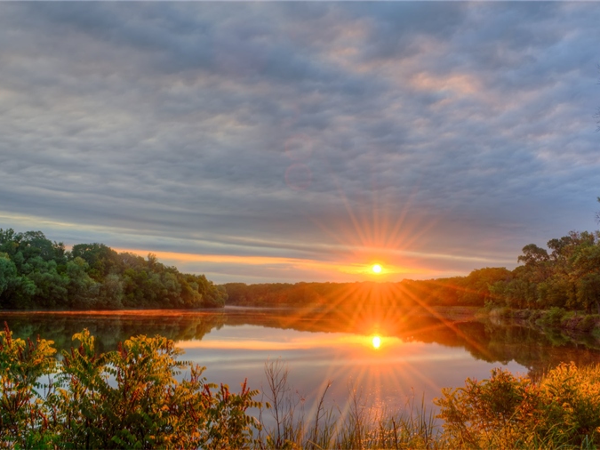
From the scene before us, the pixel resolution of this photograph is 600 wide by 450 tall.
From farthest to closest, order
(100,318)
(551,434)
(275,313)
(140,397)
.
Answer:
(275,313), (100,318), (551,434), (140,397)

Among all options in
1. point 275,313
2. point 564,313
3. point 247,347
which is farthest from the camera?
point 275,313

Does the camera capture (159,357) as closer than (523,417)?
Yes

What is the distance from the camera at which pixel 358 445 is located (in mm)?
7175

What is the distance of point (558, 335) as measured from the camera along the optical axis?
42772 millimetres

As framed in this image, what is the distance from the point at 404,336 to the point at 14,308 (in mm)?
46485

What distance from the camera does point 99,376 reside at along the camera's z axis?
4.72 m

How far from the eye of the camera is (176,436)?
15.1ft

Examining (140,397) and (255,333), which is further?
(255,333)

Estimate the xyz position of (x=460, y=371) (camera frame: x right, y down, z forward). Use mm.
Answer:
(7242, 6603, 20777)

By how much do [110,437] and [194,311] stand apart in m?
77.2

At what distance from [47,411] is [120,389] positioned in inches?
36.4

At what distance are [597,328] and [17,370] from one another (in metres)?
52.0

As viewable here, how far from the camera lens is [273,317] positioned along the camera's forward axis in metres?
64.6

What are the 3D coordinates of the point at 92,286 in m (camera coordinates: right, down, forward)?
(-29.74, 8.90, 69.38)

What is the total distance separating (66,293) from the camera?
64414mm

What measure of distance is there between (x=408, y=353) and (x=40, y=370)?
2534 cm

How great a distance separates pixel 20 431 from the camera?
477 cm

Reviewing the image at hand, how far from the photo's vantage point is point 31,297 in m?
60.3

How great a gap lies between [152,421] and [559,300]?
239 ft

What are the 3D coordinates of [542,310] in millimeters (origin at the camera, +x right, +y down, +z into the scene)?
(35910, 12674, 67309)

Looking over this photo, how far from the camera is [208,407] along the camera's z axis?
4.88m
